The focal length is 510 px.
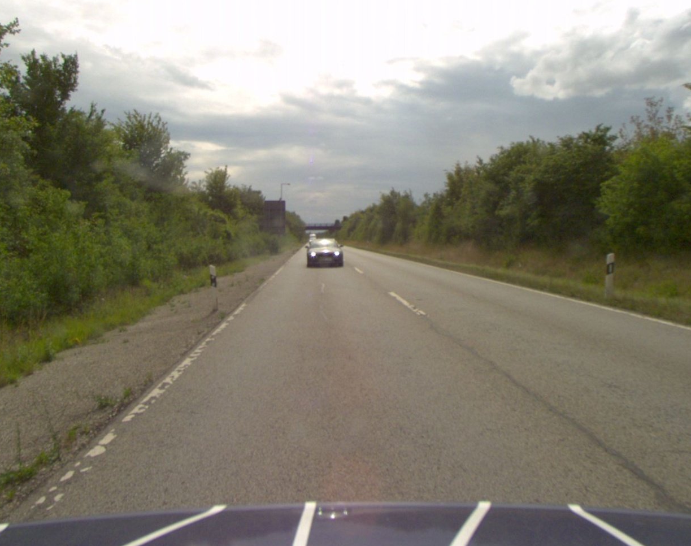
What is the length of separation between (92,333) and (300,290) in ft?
22.7

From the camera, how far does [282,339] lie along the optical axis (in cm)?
840

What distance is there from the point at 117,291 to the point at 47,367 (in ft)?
23.4

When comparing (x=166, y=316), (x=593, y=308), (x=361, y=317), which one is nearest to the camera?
(x=361, y=317)

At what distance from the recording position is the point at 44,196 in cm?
1327

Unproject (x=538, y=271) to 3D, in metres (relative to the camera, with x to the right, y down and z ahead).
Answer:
(7.41, -0.11, 20.69)

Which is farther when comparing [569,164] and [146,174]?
[146,174]

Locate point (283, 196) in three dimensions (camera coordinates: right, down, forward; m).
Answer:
(-7.25, -8.68, 57.19)

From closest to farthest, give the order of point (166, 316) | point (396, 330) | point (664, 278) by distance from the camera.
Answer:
point (396, 330)
point (166, 316)
point (664, 278)

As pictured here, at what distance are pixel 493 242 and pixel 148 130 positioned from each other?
2055 cm

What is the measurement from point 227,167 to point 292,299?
135 feet

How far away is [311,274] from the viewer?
2240 cm

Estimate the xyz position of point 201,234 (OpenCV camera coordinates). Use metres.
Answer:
(-8.25, -2.20, 28.43)

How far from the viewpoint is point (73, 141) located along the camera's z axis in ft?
56.0

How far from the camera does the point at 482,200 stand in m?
31.6

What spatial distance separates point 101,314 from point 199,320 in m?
2.52

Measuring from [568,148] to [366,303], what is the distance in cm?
1469

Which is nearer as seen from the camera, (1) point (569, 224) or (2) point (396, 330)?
(2) point (396, 330)

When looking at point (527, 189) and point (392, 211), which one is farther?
point (392, 211)

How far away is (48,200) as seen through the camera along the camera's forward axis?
516 inches

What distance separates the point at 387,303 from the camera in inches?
484

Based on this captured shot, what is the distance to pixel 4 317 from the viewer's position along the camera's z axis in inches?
346

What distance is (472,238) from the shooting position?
119 feet
